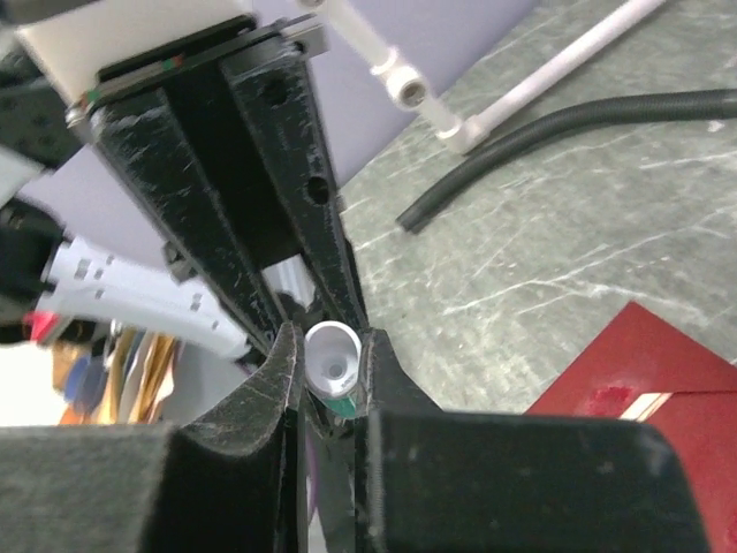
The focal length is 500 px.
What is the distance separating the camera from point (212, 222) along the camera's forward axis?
0.153 meters

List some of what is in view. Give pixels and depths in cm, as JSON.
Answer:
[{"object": "pale strip", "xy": [640, 403], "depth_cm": 40.6}]

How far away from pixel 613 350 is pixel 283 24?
0.397 meters

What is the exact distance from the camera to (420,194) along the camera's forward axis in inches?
26.39

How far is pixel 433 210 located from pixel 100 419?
0.642 m

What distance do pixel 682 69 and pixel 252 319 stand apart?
53.4 centimetres

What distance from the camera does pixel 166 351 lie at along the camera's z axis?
83.2 cm

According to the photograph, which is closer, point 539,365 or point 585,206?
point 539,365

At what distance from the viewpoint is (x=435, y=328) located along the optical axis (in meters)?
0.568

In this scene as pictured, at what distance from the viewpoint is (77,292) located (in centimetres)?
42.6

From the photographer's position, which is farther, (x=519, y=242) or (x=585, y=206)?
(x=519, y=242)

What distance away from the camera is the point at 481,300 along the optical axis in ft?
1.788

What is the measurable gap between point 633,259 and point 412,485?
0.492m

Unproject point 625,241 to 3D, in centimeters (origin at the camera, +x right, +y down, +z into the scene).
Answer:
(24.1, -3.3, 46.9)

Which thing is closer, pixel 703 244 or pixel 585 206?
pixel 703 244

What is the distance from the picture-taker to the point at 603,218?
1.616ft

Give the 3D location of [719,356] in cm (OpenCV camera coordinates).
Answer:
(27.1, 6.2, 38.6)

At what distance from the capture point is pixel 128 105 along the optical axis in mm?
136
